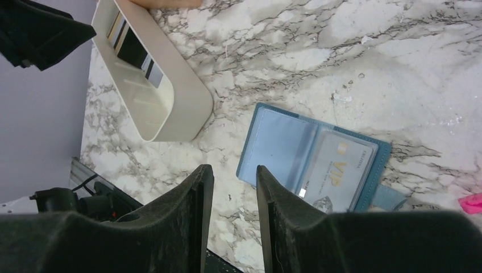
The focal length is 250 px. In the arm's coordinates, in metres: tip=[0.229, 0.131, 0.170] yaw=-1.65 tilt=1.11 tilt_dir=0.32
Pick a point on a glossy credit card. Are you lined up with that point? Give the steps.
Glossy credit card: at (328, 191)
Going straight down, the gripper lands at: (324, 165)
Gap right in the picture ≈ 0.004 m
Gap up in the picture ≈ -0.028 m
Picture right, in the arm's axes = (cos(yaw), sin(yaw)) = (cos(-1.65), sin(-1.65)) = (-0.079, -0.997)
Picture up, in the arm's axes = (-sin(yaw), cos(yaw)) = (0.997, -0.079)
Move = gap right × picture right + gap up × picture up = 0.004 × (-0.079, -0.997) + (-0.028) × (0.997, -0.079) = (-0.028, -0.002) m
Goal = tip + move = (0.229, 0.131) + (-0.028, -0.002) = (0.201, 0.129) m
Distance to move = √((-0.028)² + (-0.002)²) = 0.028 m
Lined up (within 0.02 m)? 0.028 ≥ 0.02, so no
